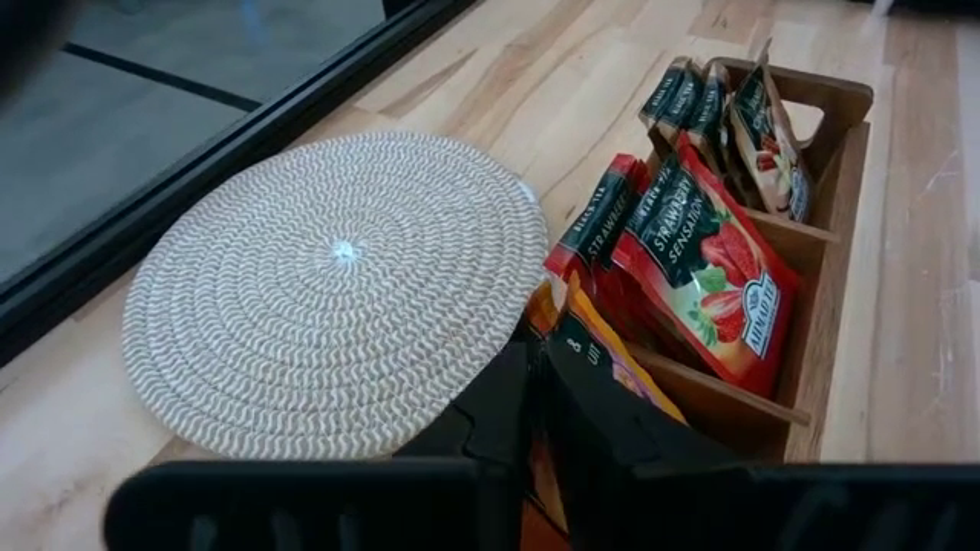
Does the orange tea sachet at (614, 360) lie on the left-hand or right-hand side of the gripper? Right
What depth does the camera see the orange tea sachet at (614, 360) at? [inches] A rough figure will do. Say it as you would aloud. Five inches
